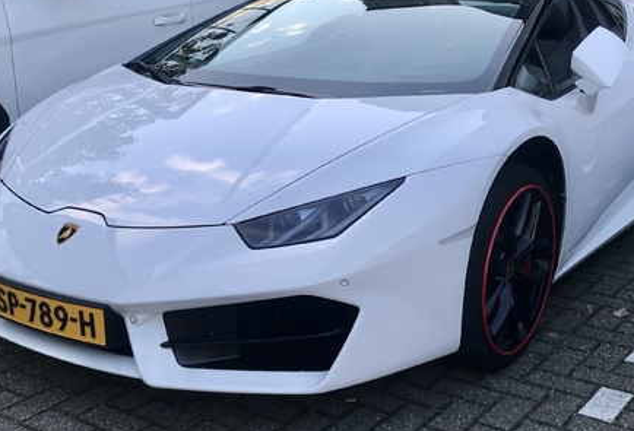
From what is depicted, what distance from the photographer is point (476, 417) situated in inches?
113

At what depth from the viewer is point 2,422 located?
9.38 feet

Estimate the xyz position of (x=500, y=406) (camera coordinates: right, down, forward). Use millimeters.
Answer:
(571, 596, 2943)

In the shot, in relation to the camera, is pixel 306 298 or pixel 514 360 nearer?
pixel 306 298

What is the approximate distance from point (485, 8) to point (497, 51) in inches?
16.9

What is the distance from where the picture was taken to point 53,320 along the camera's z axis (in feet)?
8.99

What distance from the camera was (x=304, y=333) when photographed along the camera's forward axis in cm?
265

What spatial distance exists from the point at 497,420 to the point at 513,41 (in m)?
1.42

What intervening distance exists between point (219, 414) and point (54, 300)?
2.00 ft

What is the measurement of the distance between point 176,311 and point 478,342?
961mm

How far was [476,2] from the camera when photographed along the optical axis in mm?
3876

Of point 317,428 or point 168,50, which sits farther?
point 168,50

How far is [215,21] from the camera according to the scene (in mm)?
4171

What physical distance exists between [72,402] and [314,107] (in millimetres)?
1217

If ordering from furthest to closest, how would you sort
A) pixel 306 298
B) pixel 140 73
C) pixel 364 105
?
pixel 140 73 → pixel 364 105 → pixel 306 298

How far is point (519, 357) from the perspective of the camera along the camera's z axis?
3253mm

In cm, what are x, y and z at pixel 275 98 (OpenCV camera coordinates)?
(-14, -40, 325)

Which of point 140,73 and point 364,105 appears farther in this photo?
point 140,73

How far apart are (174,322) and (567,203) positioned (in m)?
1.57

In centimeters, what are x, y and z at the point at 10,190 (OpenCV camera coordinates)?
(-97, -8, 302)

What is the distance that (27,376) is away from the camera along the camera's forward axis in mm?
3135

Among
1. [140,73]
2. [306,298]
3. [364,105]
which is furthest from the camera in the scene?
[140,73]

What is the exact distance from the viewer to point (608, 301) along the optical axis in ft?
12.4
